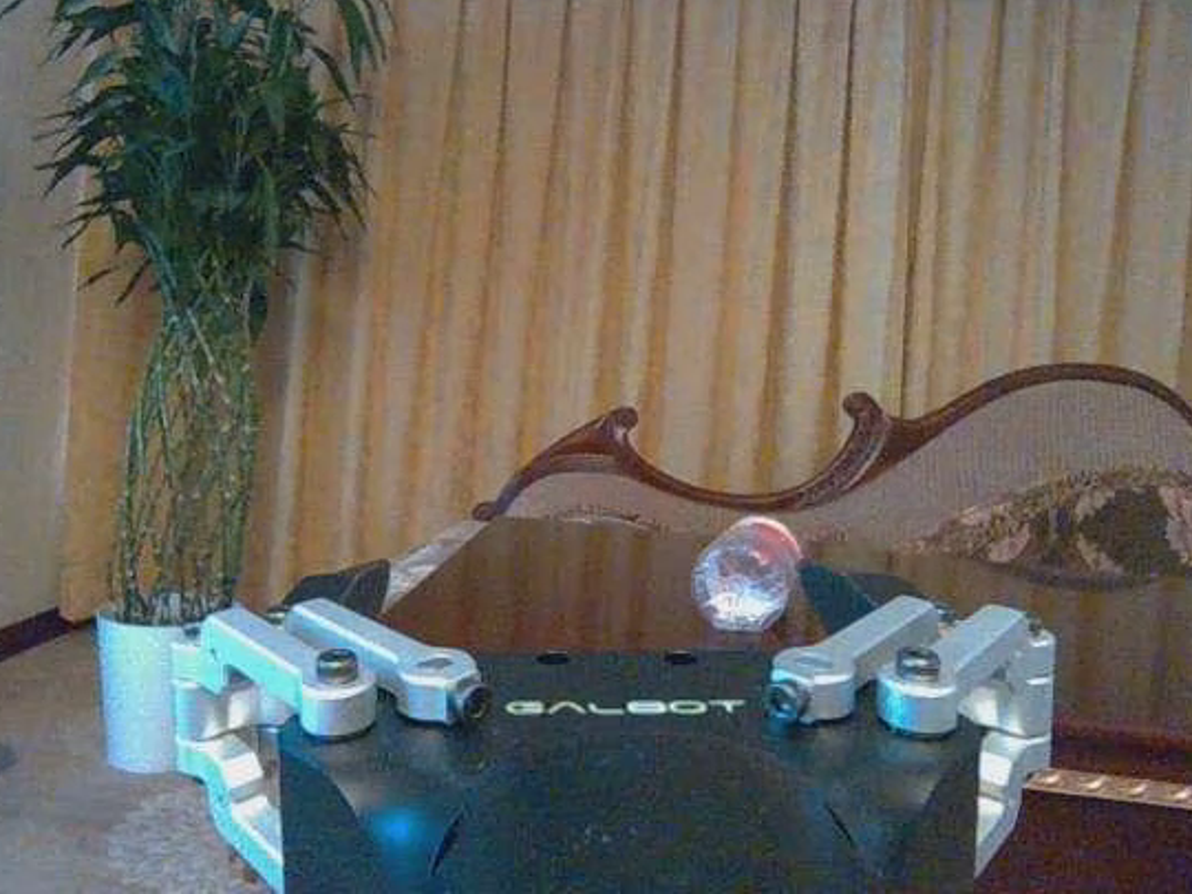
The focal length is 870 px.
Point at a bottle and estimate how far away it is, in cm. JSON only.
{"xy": [742, 575], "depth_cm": 56.5}
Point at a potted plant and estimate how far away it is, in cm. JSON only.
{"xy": [204, 126], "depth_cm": 196.2}
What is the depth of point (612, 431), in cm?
211.1
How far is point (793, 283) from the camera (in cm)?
257.7
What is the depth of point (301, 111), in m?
2.08
